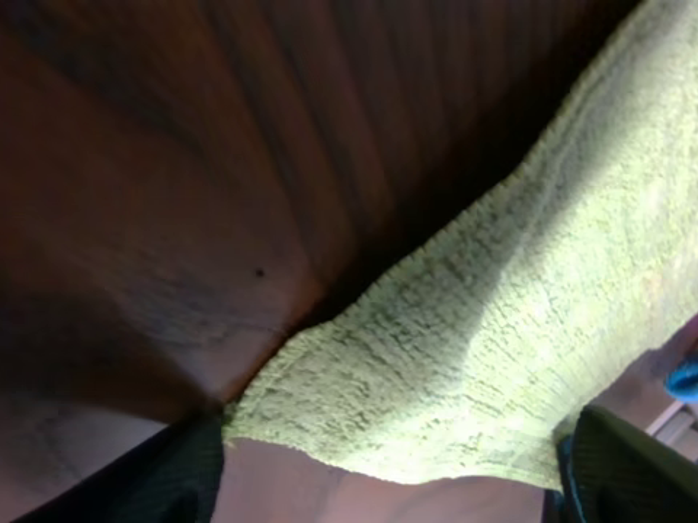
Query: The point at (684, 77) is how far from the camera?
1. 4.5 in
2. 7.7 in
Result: 1
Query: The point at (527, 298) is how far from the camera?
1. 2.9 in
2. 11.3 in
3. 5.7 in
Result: 3
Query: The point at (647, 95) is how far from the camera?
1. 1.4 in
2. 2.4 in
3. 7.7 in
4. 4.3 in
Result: 4
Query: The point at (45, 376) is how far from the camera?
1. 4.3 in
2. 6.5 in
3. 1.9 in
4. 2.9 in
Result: 4
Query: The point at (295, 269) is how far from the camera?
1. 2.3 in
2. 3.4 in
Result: 2
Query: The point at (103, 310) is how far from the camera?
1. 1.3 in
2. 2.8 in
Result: 2
